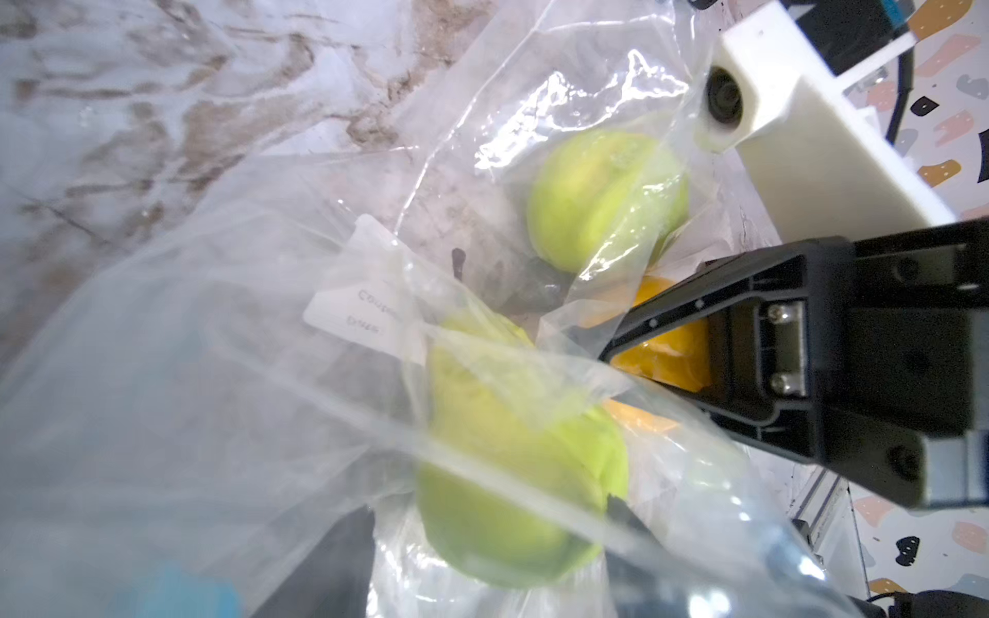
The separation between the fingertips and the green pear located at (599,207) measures 12 centimeters.
